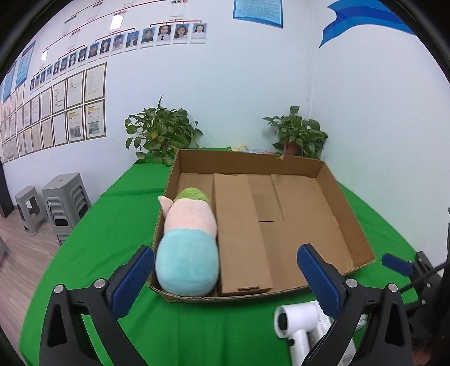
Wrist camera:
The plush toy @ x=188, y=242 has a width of 9.0 cm.
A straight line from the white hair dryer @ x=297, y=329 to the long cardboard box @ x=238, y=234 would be 20.8 cm long.
